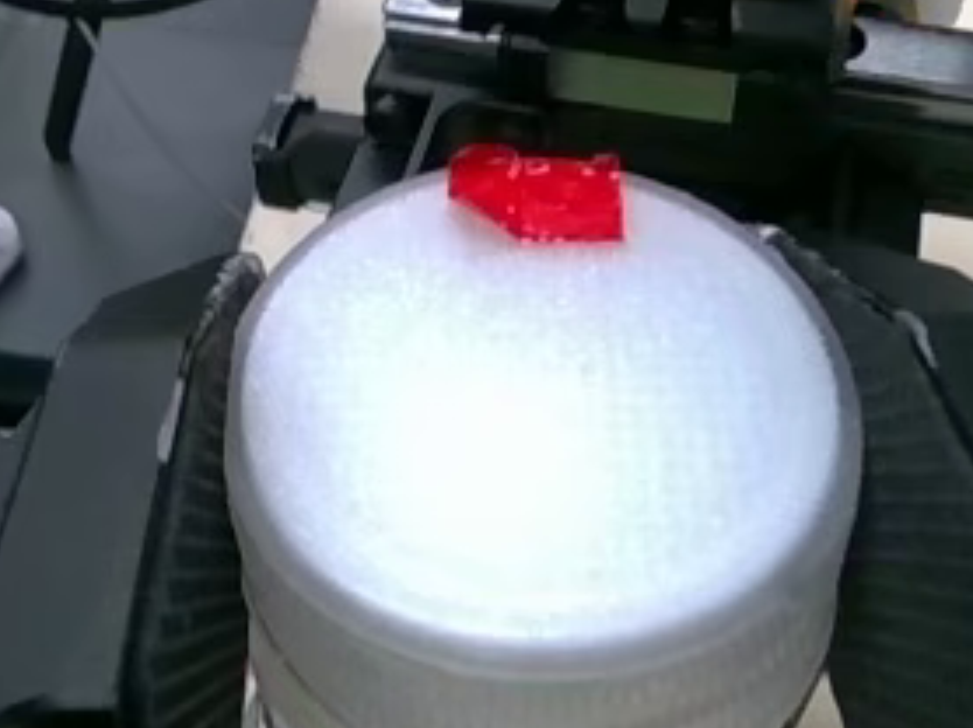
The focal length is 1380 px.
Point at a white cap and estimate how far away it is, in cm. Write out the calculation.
Pixel: (540, 481)
Endpoints: (236, 514), (845, 535)
Size in the image = sqrt((845 - 236)**2 + (535 - 514)**2) = 609 px
Real size ~ 3.4 cm
Depth = focal length * real size / size in the image = 1380 * 3.4 / 609 = 7.7 cm
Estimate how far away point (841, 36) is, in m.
0.13
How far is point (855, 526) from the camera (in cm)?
8.0
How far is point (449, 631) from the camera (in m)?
0.07
